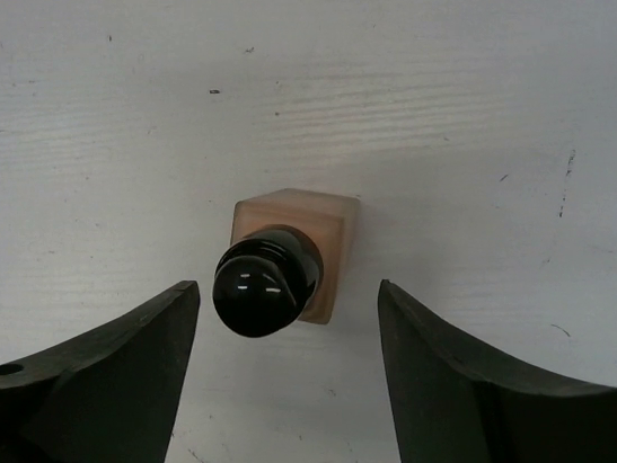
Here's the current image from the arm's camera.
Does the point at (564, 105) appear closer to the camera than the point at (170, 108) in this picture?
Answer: Yes.
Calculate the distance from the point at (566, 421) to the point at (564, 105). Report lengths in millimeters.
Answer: 150mm.
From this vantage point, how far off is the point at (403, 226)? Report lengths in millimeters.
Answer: 179mm.
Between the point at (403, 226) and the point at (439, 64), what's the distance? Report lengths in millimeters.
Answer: 63mm.
